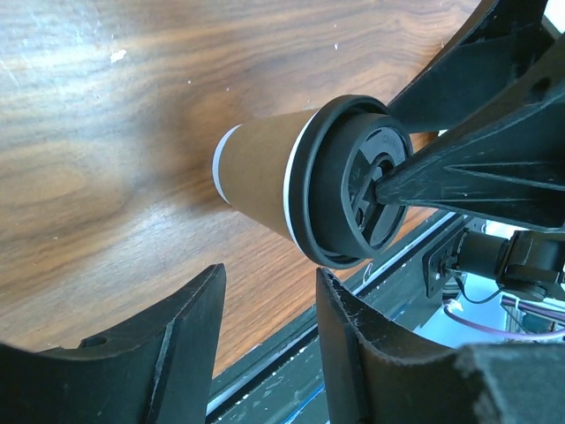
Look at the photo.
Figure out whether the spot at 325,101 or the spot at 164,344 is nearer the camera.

spot at 164,344

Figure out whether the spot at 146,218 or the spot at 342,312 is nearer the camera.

spot at 342,312

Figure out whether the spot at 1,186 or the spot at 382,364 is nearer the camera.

spot at 382,364

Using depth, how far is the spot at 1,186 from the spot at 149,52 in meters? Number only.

0.099

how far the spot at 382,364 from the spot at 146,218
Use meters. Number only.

0.183

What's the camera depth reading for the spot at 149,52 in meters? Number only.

0.186

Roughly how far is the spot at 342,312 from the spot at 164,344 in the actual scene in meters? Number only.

0.045

